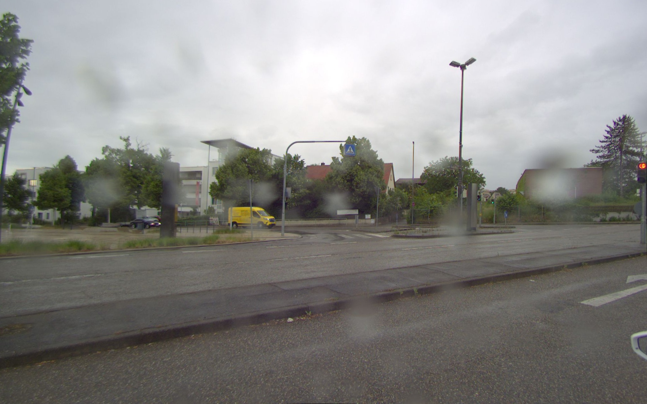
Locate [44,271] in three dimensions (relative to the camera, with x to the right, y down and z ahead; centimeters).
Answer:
(-603, 138, 713)

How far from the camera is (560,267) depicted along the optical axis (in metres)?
8.04

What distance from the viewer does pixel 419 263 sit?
7.58m

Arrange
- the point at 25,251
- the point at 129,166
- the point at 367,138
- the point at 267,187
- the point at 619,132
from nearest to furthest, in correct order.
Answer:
1. the point at 25,251
2. the point at 367,138
3. the point at 267,187
4. the point at 129,166
5. the point at 619,132

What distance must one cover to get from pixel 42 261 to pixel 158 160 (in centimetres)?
2546

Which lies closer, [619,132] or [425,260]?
[425,260]

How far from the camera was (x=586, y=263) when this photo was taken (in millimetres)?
8733

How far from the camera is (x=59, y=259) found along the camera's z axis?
8.76 m

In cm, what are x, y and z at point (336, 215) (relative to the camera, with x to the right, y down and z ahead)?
(135, 144, 4403)

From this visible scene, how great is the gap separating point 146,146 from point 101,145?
725cm

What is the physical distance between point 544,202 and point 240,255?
40.5 metres

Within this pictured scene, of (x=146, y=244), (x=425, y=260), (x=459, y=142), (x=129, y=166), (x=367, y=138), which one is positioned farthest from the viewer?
(x=129, y=166)

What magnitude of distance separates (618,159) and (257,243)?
266ft

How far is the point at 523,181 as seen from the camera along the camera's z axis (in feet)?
238

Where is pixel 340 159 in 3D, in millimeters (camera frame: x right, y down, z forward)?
(1887, -5799, 44080)

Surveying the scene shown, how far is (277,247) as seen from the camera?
38.0 feet

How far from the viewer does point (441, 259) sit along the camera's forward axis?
819 centimetres

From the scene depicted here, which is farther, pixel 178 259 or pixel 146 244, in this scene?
pixel 146 244

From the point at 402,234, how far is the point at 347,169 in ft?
83.9

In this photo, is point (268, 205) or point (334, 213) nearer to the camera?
point (334, 213)

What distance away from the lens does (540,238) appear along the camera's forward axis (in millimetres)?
15108

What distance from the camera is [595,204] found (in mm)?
38667

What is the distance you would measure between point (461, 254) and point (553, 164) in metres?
75.0
